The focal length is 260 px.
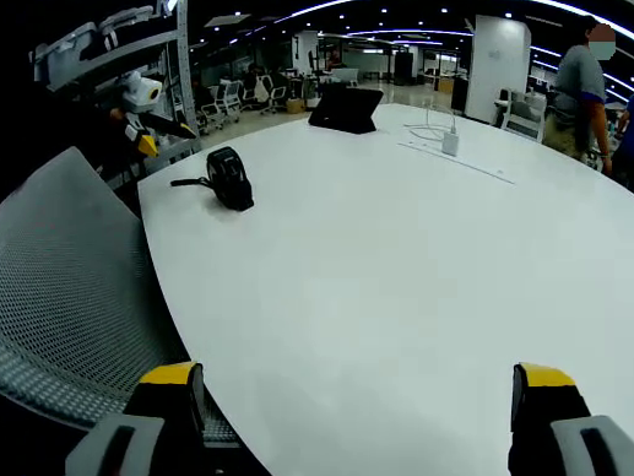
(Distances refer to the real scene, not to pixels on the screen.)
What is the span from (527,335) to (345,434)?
191mm

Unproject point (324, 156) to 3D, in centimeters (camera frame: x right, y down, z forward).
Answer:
(1.3, -17.8, 55.1)

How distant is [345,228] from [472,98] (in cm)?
599.6

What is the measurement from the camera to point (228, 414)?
16.0 cm

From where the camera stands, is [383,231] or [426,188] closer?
[383,231]

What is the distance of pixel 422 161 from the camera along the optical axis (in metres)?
0.508

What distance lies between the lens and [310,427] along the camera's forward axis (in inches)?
5.94

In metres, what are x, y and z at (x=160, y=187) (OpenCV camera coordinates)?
(-0.376, -0.121, 0.530)

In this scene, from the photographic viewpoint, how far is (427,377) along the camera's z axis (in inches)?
6.70

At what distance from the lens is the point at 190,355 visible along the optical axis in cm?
20.4

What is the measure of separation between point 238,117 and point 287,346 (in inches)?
192.78

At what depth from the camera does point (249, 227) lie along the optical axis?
1.162ft

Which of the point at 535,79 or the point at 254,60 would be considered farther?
the point at 254,60

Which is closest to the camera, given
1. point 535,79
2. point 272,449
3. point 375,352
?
point 272,449

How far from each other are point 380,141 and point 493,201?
1.135ft

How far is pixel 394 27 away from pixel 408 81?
64.24 inches

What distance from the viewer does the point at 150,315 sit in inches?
9.93

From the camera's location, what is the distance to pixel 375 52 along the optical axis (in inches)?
204.04

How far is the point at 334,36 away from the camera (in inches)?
197.04

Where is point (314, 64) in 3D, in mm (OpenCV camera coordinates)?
(-182, -3983, 5042)

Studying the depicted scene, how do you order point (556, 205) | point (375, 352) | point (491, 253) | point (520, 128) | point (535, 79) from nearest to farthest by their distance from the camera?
point (375, 352)
point (491, 253)
point (556, 205)
point (520, 128)
point (535, 79)

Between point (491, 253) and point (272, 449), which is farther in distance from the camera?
point (491, 253)

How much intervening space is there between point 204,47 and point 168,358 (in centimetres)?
680.8
